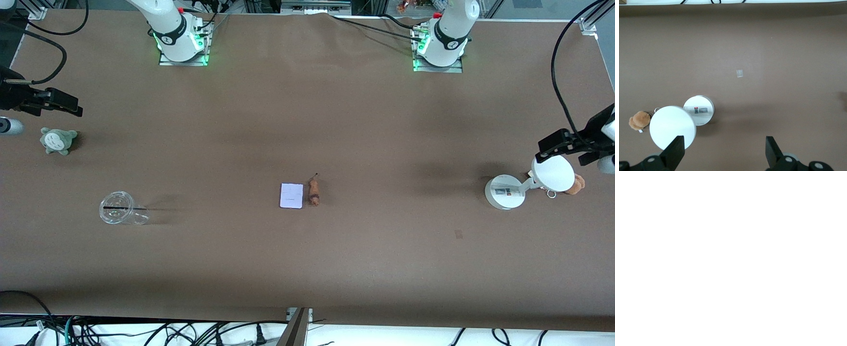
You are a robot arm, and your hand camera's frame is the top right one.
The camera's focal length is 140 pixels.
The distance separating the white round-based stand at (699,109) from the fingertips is 0.402 meters.
